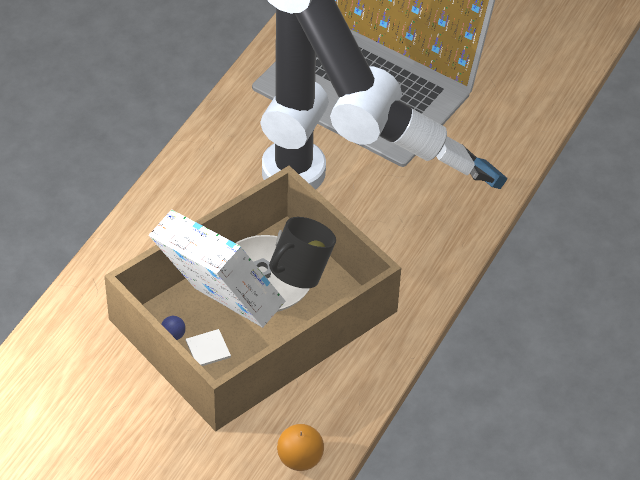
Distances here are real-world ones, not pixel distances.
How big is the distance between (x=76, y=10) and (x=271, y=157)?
1498 millimetres

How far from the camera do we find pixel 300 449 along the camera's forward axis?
2.945 metres

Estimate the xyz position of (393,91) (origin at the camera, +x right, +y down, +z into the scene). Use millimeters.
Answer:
(123, -249, 3092)

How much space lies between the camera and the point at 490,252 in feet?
10.833

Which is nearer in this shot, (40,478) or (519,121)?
(40,478)

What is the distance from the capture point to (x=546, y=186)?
172.00 inches

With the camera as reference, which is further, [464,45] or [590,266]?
[590,266]

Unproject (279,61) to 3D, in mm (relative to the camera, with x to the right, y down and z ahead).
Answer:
(-69, -306, 3167)

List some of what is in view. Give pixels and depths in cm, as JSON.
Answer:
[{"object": "mug", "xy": [301, 255], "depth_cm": 310.8}, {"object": "box", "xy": [217, 268], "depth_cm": 296.1}]

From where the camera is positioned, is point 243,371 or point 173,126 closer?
point 243,371

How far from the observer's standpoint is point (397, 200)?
3.377 m

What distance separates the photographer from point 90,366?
3.119 metres

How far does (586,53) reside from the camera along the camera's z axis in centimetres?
363.7

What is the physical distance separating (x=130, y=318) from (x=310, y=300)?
1.071 ft

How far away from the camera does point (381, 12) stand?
11.728 feet

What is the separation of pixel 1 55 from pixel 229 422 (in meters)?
1.850

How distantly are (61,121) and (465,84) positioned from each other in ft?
4.250

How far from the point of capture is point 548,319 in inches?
161.90
